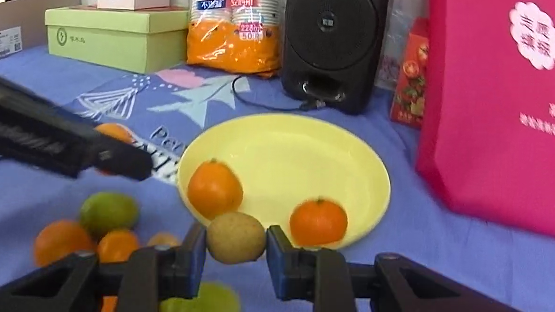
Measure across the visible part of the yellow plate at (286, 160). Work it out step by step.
Actual span ≈ 18.4 cm
Edges: (182, 158), (390, 193)
Span in pixels = √((390 - 182)² + (193 - 158)²) = 211 px
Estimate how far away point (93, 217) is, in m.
0.236
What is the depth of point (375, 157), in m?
0.312
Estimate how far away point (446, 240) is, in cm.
24.8
